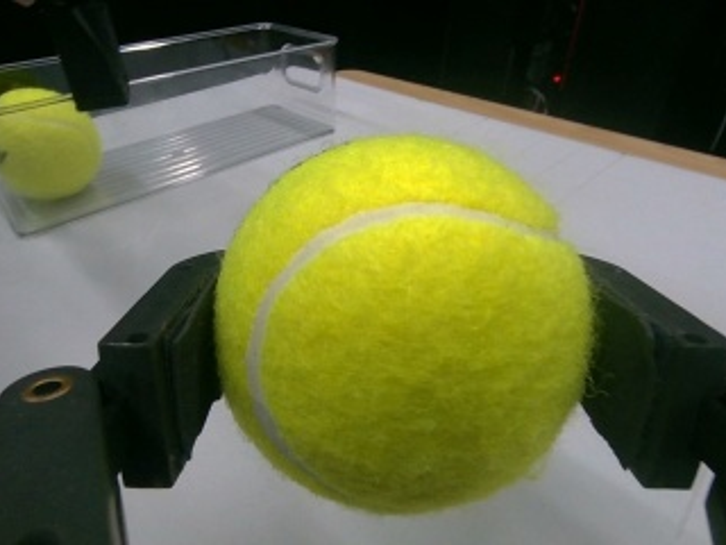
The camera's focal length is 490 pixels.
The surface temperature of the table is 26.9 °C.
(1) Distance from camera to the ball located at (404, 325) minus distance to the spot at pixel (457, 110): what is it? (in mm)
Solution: Something like -403 mm.
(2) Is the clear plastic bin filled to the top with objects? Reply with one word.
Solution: No
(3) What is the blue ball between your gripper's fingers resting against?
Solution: The ball is yellow, not blue; your black gripper fingers hold it.
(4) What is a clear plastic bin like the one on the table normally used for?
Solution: It is normally used for storing and organizing small items.
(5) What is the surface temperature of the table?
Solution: 26.9 °C
